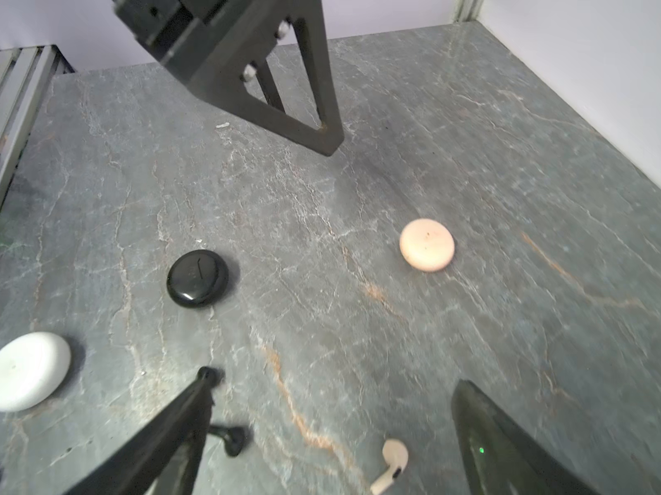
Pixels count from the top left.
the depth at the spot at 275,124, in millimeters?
128
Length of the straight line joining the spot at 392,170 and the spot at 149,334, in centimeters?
28.1
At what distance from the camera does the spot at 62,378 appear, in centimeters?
20.8
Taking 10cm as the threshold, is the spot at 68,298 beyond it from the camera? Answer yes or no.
Yes.
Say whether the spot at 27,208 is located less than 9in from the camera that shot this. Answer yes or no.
No.
